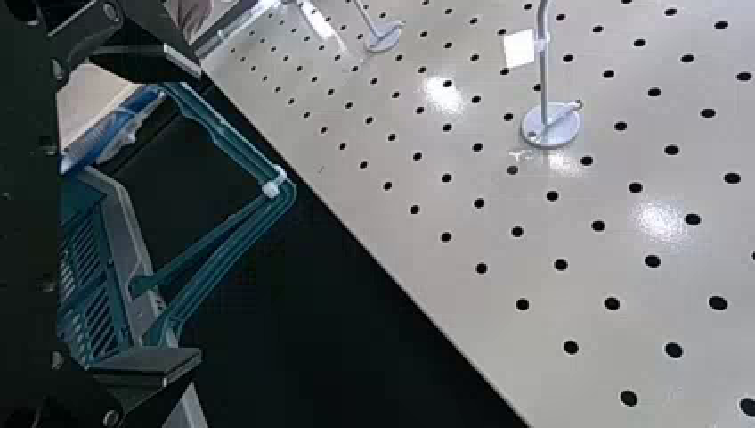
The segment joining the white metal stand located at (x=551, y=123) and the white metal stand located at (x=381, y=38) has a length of 0.174 meters.
